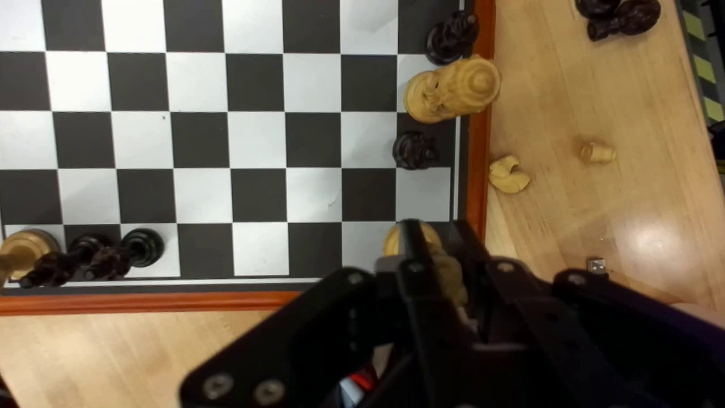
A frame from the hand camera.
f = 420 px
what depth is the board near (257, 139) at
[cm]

Approximately 29.4 centimetres.

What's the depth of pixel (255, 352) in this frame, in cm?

Approximately 9.0 centimetres.

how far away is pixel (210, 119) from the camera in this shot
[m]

Approximately 0.291 metres.

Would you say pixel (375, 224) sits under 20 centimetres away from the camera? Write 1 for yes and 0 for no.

0

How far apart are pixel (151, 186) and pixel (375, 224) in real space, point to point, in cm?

Approximately 16.3 centimetres.

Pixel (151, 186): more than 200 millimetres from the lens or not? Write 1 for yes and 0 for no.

1

